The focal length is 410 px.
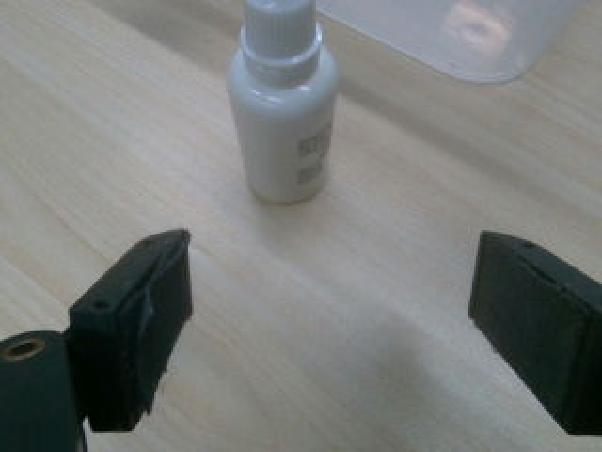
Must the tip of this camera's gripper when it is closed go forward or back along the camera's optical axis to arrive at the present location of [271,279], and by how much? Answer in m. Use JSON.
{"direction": "forward", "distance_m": 0.023}

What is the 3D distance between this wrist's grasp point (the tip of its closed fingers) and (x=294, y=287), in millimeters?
27

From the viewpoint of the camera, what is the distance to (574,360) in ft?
0.220

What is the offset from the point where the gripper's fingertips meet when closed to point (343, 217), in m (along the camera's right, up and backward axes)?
(0.008, 0.009, -0.032)

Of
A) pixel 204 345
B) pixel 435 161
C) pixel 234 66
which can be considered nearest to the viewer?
pixel 234 66

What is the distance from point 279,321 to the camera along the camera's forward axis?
0.130m

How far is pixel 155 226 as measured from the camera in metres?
0.143

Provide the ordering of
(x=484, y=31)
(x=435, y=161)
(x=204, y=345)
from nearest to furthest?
(x=204, y=345) < (x=435, y=161) < (x=484, y=31)

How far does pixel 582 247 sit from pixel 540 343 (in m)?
0.086

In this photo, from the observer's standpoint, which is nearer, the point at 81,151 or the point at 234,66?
the point at 234,66

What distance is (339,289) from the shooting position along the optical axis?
134 mm

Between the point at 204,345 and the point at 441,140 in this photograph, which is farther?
the point at 441,140

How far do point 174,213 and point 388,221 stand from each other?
3.00 inches

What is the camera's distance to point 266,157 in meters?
0.121

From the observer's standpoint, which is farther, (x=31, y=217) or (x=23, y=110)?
(x=23, y=110)

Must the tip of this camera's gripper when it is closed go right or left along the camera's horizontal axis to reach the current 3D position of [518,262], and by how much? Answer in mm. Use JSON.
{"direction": "right", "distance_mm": 36}

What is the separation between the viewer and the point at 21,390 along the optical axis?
5.2 centimetres

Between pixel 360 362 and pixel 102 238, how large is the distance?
9.7 centimetres

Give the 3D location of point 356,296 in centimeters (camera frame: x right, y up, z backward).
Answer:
(1.8, -2.3, -13.3)

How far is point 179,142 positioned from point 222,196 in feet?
0.100

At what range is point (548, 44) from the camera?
17.9cm

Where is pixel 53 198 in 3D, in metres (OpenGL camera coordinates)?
(-0.091, 0.010, -0.148)

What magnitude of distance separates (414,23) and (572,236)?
0.111m

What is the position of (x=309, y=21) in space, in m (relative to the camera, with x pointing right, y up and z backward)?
(0.002, 0.045, -0.089)

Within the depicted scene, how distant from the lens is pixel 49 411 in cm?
4.9

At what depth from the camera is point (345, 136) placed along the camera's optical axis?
15.9cm
